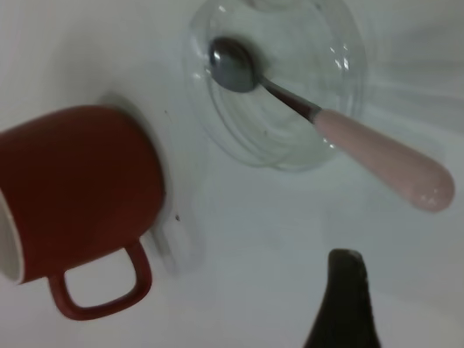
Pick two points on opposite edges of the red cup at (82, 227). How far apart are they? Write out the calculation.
Actual size ≈ 12.2 cm
Edges: (82, 106), (82, 319)
Apparent size = 319 - 106 = 213 px
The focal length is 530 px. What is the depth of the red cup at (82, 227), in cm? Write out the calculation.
Depth = focal length * actual size / apparent size = 530 * 12.2 / 213 = 30.4 cm
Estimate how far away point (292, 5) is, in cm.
22.2
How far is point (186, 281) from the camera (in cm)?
34.6
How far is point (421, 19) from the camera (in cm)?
18.6
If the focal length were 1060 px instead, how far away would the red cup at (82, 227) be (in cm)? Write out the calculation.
Depth = focal length * actual size / apparent size = 1060 * 12.2 / 213 = 60.7 cm
